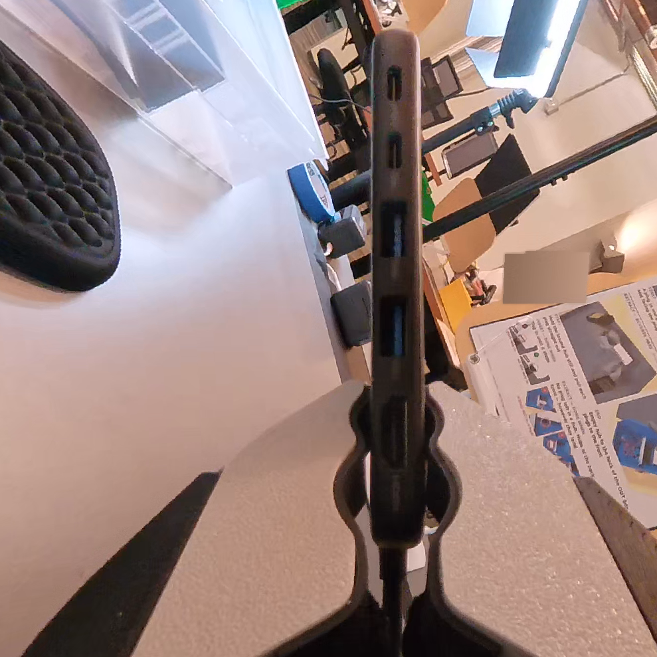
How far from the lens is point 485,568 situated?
0.070 meters

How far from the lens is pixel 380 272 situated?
0.115 m

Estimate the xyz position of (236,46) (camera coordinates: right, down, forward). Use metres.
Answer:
(-0.056, -0.185, 0.419)

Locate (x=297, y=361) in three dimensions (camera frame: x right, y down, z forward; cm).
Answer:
(-2.5, 4.2, 56.4)

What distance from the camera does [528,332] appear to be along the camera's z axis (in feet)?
2.053

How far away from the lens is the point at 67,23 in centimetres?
39.4

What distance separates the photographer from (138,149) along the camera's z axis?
45.6 centimetres

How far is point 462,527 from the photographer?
7.8 cm

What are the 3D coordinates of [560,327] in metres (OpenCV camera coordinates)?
(0.284, 0.004, 0.620)

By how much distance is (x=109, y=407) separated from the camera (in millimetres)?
299

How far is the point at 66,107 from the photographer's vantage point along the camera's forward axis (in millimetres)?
356

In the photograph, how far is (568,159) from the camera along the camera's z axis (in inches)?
66.23
